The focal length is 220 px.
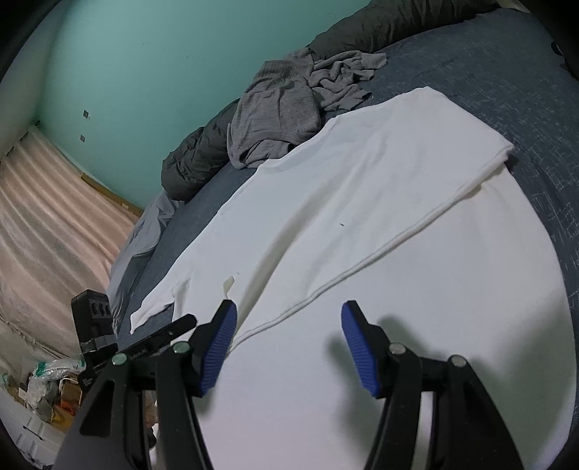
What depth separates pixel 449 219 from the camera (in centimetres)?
12.7

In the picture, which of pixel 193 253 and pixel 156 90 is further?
pixel 156 90

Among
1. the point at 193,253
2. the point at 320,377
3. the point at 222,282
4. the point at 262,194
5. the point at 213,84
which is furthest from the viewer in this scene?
the point at 213,84

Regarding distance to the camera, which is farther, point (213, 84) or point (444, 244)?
point (213, 84)

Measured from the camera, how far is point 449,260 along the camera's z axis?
11.5cm

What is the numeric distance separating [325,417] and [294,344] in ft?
0.223

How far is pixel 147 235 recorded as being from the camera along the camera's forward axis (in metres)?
1.169

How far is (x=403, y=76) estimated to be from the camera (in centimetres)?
29.6

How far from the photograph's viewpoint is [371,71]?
1.340 ft

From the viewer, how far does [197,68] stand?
81.0 centimetres

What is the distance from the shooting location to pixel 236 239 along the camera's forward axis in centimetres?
35.5

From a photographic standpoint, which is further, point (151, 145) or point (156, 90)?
point (151, 145)

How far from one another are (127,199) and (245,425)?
224.0 cm

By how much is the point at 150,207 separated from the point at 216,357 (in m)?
1.680

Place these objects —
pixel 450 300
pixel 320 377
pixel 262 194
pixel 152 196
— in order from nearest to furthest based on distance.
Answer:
pixel 450 300, pixel 320 377, pixel 262 194, pixel 152 196

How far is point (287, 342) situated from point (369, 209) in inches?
5.29

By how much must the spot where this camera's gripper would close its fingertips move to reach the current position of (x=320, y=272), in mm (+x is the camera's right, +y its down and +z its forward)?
(25, -16, 61)

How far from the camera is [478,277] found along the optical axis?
9.6 cm

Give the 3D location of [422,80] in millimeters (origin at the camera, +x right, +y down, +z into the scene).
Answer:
(226, -287, 244)

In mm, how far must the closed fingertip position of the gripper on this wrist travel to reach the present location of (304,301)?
59

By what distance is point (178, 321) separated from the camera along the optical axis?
237 mm

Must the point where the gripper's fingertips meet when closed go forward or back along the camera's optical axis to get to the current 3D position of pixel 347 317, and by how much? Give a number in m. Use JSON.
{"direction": "back", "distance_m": 0.022}

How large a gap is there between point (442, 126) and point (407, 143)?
0.148ft

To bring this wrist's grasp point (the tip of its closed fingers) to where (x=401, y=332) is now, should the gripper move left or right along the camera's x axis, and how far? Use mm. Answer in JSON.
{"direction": "right", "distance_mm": 67}

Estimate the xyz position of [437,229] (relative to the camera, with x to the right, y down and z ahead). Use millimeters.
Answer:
(104, -14, 131)

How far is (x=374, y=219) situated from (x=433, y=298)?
8.5 centimetres

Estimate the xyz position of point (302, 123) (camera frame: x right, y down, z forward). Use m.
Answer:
(0.026, -0.265, 0.417)
